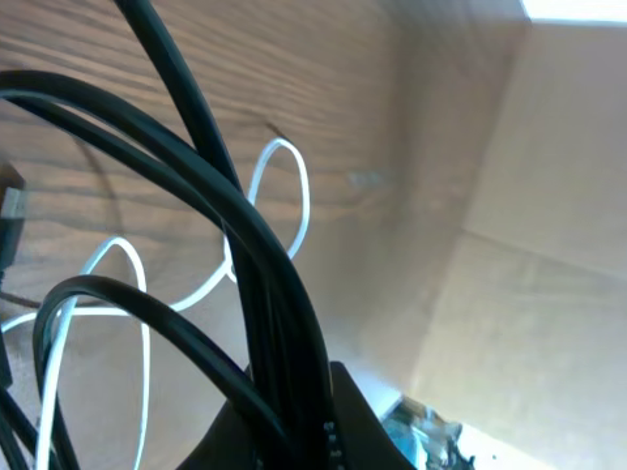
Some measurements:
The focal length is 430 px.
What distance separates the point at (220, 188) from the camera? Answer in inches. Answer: ~2.9 inches
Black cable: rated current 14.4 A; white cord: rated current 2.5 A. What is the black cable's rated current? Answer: 14.4 A
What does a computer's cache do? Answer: It keeps frequently used data close at hand so it can be accessed faster.
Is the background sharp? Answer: No, much of it is blurry
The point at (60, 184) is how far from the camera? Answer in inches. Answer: ~7.3 inches
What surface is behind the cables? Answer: A brown, wood-grained surface
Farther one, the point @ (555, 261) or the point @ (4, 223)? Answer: the point @ (555, 261)
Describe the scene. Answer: Several thick black cables run together through the middle of the view, with a thin white cord looping behind them. Behind the cables is a brown surface with wood-like grain, and a pale beige area lies to the right. Part of a dark object shows at the left edge, and some blurry clutter is visible near the bottom right.
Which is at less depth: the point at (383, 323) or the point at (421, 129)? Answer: the point at (421, 129)
